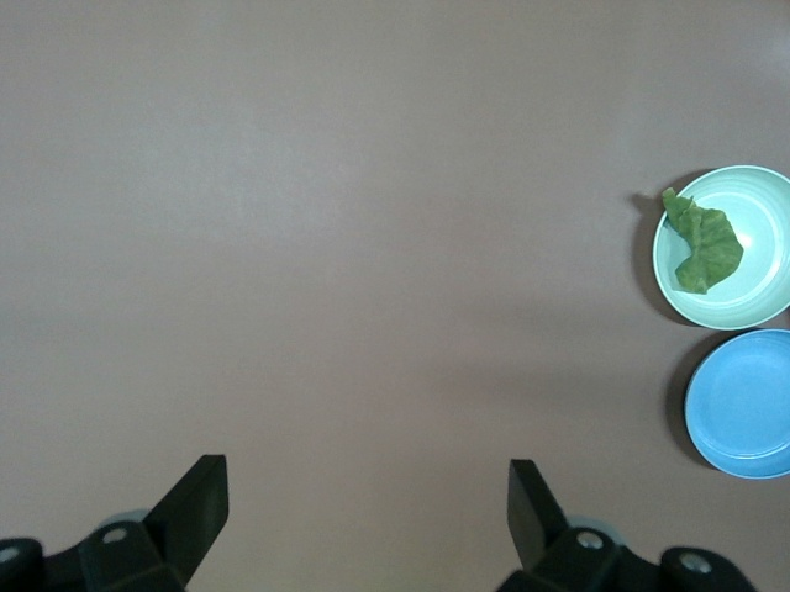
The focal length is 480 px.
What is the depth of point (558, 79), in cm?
57.6
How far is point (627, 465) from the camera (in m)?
0.636
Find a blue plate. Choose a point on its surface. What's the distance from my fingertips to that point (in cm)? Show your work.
Where the fingertips would meet: at (368, 482), depth: about 16.4 cm
Blue plate: at (738, 389), depth: about 61.5 cm
Forward = object depth - fingertip depth = 61.5 - 16.4 = 45.1 cm
Right of the fingertips: about 45.2 cm
Down from the fingertips: about 5.2 cm
Distance = sqrt(forward^2 + right^2 + down^2) = sqrt(45.1^2 + 45.2^2 + 5.2^2) = 64.1 cm
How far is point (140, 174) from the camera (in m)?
0.591
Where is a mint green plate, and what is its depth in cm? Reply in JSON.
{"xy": [753, 194], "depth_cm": 57.7}
